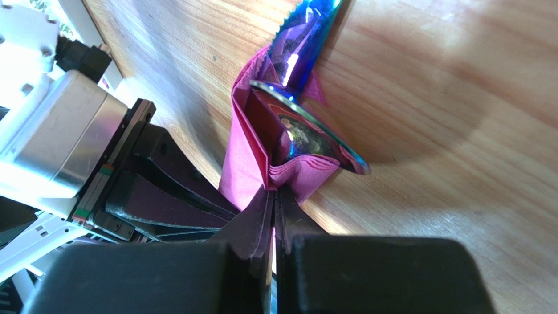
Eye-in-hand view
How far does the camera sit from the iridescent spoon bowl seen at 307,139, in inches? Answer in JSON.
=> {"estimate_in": 3.9}
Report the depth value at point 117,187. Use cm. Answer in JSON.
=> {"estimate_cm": 14.8}
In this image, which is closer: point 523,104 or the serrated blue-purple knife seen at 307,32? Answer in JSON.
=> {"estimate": "point 523,104"}
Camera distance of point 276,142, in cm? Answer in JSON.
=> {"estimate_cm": 11.6}
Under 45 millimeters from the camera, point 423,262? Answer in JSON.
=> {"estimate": true}
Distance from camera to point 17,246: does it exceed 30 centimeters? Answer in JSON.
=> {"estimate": true}
